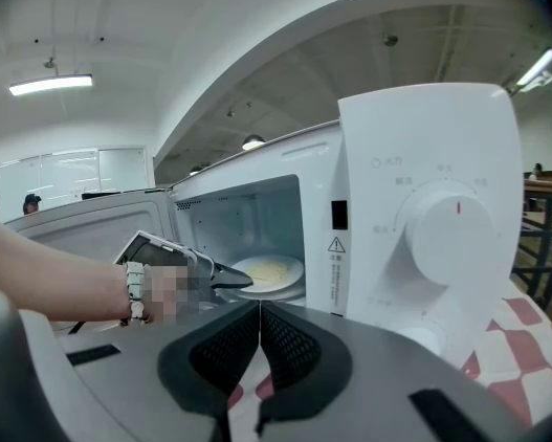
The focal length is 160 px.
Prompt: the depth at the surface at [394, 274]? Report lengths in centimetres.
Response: 7.3cm

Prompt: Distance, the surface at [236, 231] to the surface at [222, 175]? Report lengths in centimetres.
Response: 28.9cm

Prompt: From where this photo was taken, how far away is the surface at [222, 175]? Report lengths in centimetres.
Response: 18.7cm

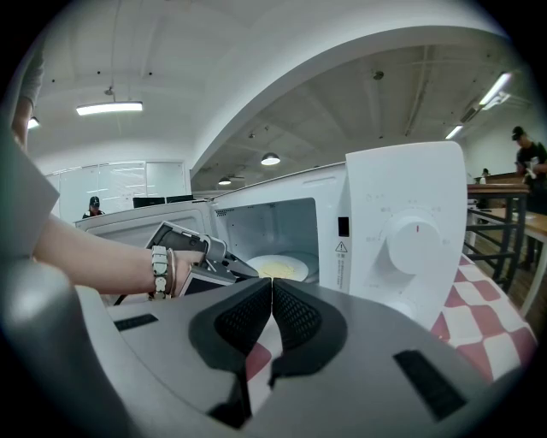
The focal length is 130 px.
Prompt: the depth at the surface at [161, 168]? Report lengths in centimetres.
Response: 240.6cm

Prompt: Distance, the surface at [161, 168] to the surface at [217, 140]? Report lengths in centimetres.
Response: 182.2cm

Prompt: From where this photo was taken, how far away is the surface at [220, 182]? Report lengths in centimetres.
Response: 510.3cm

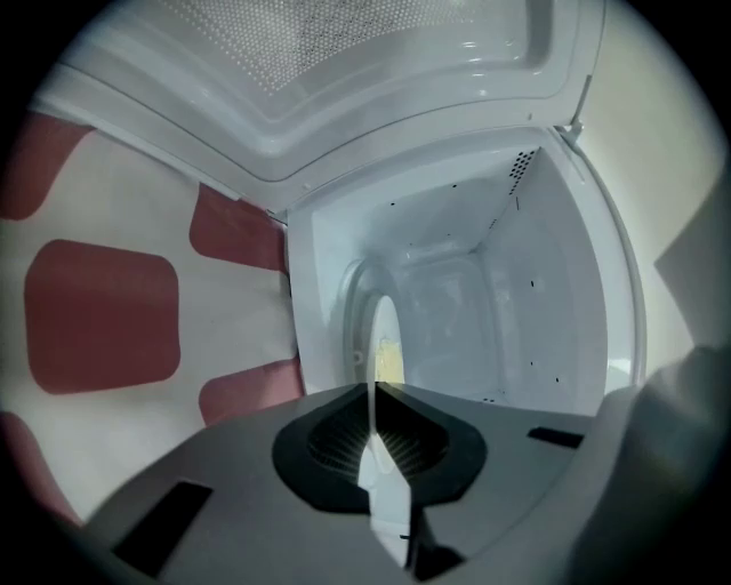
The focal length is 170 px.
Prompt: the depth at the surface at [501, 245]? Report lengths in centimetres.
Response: 19.5cm

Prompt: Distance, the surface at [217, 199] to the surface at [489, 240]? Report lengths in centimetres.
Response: 32.4cm

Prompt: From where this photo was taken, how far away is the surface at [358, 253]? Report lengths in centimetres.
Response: 18.7cm

